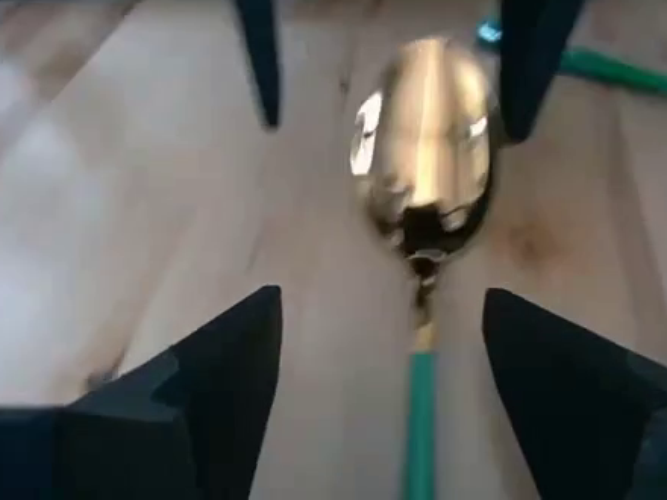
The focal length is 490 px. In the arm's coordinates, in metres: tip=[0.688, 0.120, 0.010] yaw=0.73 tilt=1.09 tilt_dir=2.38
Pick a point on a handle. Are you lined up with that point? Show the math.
Handle: at (422, 425)
Going straight down, the gripper lands at: (392, 335)
Offset right in the picture ~ 0.005 m
Offset up in the picture ~ -0.022 m
Picture right, in the arm's axes = (cos(yaw), sin(yaw)) = (cos(0.73), sin(0.73)) = (0.745, 0.667)
Picture up, in the arm's axes = (-sin(yaw), cos(yaw)) = (-0.667, 0.745)
Move = offset right * picture right + offset up * picture up = 0.005 * (0.745, 0.667) + (-0.022) * (-0.667, 0.745) = (0.018, -0.013) m
Target = tip + move = (0.688, 0.120) + (0.018, -0.013) = (0.706, 0.107) m
Distance to move = sqrt(0.018**2 + (-0.013)**2) = 0.022 m
Lined up (within 0.02 m)? 0.022 >= 0.02, so no
